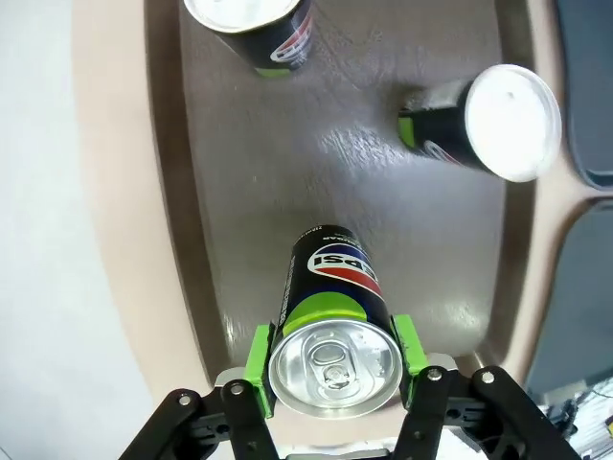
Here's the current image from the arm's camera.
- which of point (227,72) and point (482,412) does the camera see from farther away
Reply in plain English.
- The more distant is point (227,72).
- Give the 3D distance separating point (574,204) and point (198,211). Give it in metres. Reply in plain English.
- ~0.338 m
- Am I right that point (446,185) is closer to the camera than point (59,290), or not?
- yes
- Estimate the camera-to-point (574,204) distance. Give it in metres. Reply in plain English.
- I'd estimate 0.259 m.
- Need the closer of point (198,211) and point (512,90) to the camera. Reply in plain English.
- Closer: point (512,90)
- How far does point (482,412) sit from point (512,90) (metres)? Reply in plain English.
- Close to 0.127 m.
